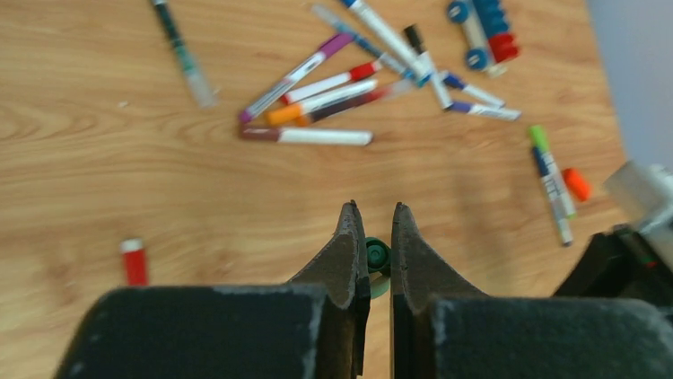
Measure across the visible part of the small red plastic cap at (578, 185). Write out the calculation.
Actual size: about 5.5 cm
Opposite edges: (565, 169), (588, 198)
Size in pixels = sqrt((588 - 565)^2 + (198 - 169)^2) = 37 px
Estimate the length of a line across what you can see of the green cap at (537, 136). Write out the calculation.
Actual size: about 3.9 cm
Opposite edges: (533, 125), (544, 151)
Size in pixels = sqrt((544 - 533)^2 + (151 - 125)^2) = 28 px
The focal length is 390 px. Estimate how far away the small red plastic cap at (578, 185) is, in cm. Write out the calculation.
Distance from the camera = focal length * actual size / size in pixels = 390 * 5.5 / 37 = 58.0 cm
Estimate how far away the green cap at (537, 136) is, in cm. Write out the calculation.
Distance from the camera = focal length * actual size / size in pixels = 390 * 3.9 / 28 = 54.3 cm
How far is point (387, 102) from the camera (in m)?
0.402
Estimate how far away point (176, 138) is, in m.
0.282
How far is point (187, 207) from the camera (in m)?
0.276
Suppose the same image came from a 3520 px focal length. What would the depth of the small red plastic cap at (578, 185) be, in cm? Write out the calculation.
Distance from the camera = focal length * actual size / size in pixels = 3520 * 5.5 / 37 = 523.2 cm
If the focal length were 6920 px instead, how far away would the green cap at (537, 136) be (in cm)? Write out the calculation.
Distance from the camera = focal length * actual size / size in pixels = 6920 * 3.9 / 28 = 963.9 cm
